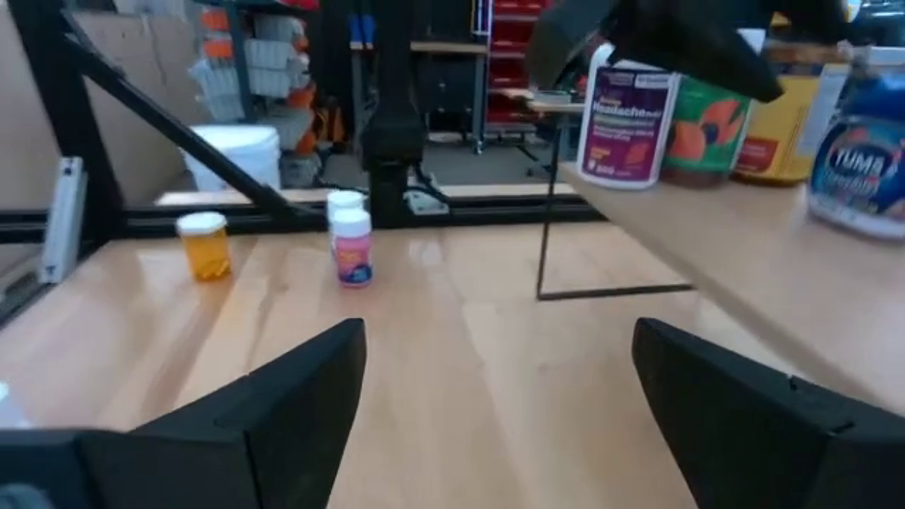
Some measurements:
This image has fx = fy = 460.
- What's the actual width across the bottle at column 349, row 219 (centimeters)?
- My estimate is 3.7 cm.
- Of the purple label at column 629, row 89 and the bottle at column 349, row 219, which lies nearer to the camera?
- The purple label is closest.
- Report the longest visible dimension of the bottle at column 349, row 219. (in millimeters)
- It measures roughly 81 mm.
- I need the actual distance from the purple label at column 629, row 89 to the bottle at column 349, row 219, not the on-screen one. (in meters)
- I'd say 0.285 m.
